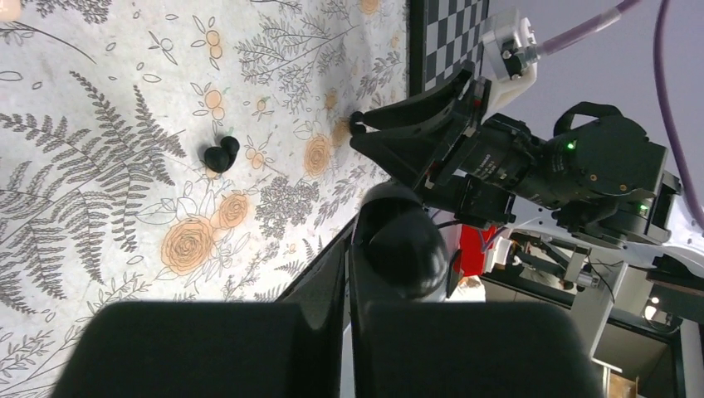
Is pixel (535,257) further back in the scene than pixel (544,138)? Yep.
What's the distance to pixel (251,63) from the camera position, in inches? Approximately 9.8 in.
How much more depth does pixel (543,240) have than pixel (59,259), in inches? Approximately 45.2 in.
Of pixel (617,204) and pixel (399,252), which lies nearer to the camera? Pixel (399,252).
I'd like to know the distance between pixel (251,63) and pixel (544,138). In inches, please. Approximately 28.2 in.
